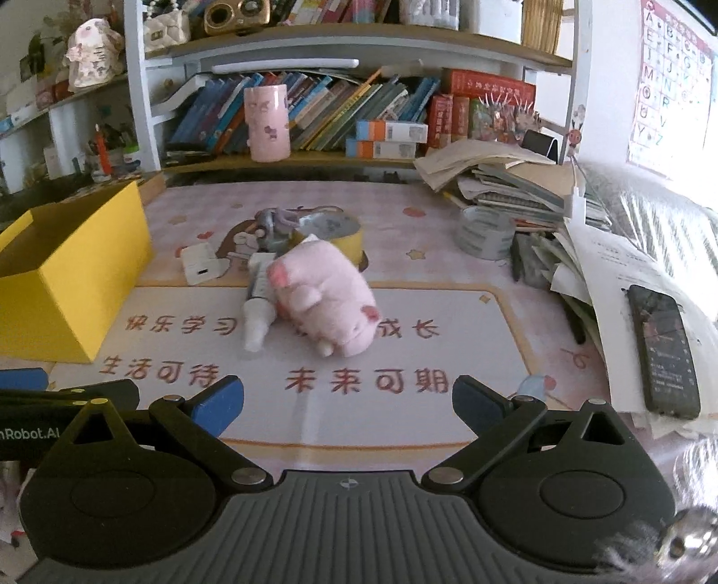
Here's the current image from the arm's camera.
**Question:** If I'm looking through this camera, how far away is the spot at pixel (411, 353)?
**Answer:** 29.5 cm

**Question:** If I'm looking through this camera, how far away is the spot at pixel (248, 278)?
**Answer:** 38.4 cm

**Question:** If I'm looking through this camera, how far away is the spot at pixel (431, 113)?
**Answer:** 62.6 cm

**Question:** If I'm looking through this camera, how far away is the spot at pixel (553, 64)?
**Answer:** 48.1 cm

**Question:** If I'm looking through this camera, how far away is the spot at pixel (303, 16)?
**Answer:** 50.6 cm

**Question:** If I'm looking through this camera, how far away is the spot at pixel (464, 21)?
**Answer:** 43.6 cm

